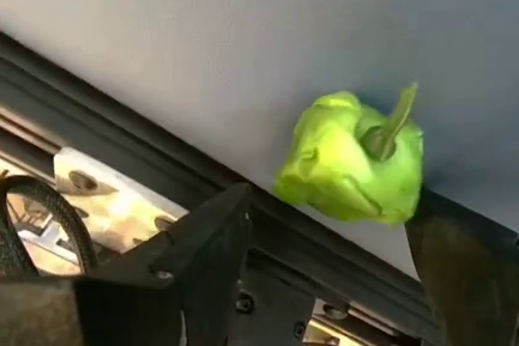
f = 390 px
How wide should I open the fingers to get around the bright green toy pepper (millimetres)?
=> about 30 mm
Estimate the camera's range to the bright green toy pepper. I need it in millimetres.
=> about 83 mm
